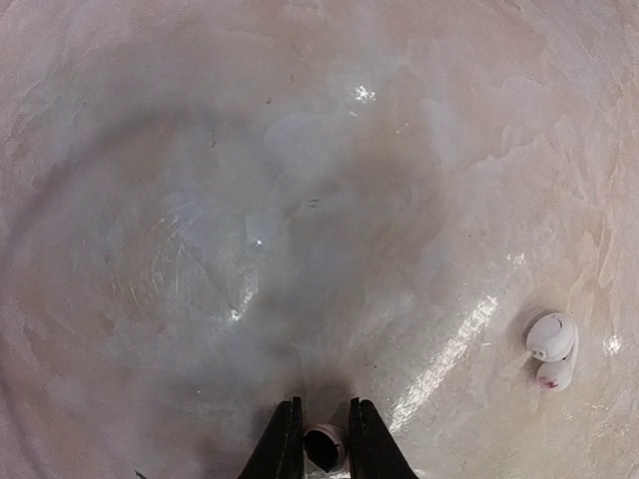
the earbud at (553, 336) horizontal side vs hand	Right.
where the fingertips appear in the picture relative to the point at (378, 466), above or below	Above.
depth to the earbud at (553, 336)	90 mm.
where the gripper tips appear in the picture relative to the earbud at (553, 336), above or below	Below.
